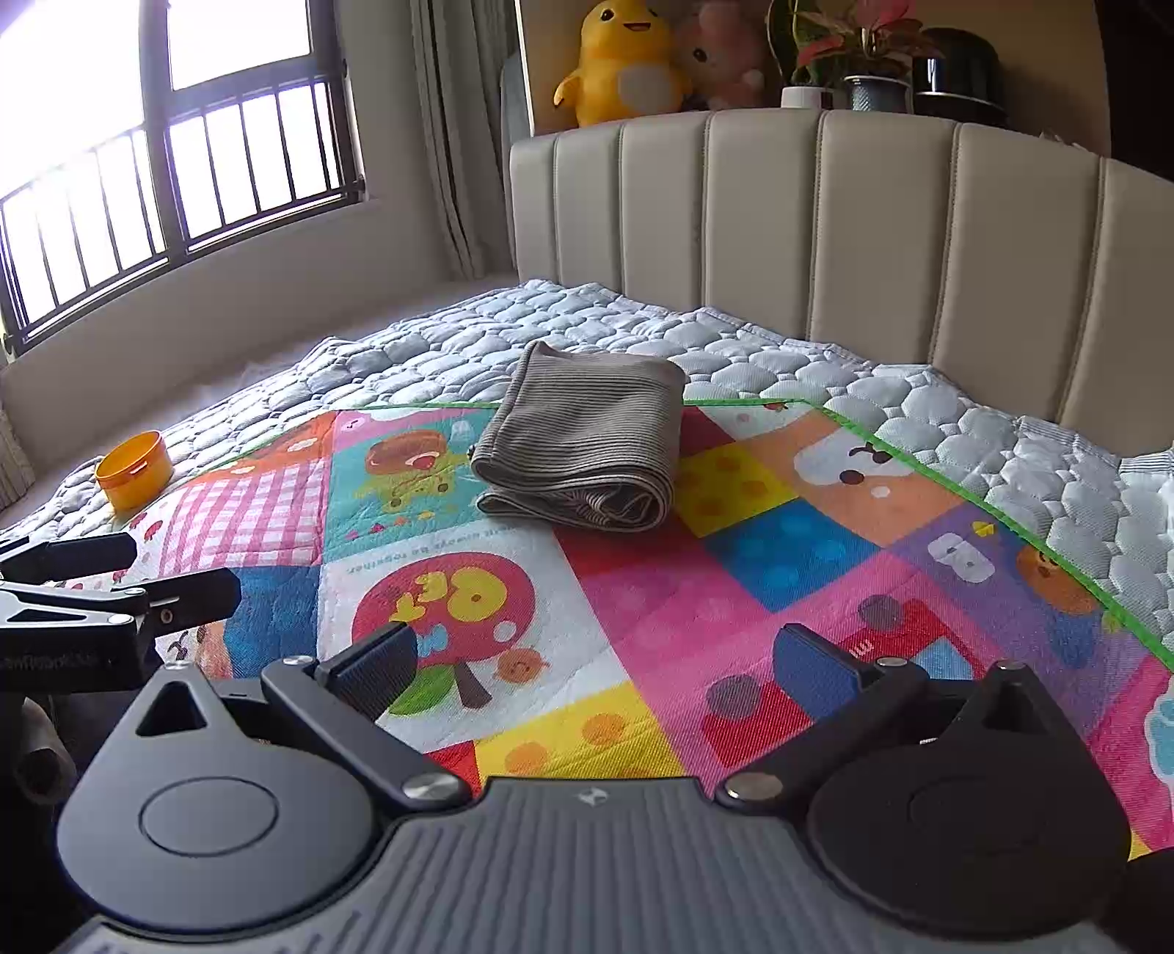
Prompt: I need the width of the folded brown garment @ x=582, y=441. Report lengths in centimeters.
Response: 15.7 centimeters.

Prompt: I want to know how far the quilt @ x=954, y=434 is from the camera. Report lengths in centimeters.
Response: 48.7 centimeters.

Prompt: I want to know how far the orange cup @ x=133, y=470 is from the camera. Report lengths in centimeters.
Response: 53.7 centimeters.

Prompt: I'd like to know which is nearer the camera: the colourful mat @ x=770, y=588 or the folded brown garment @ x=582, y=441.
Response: The colourful mat.

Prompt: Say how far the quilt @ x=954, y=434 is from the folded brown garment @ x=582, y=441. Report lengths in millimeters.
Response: 395 millimeters.

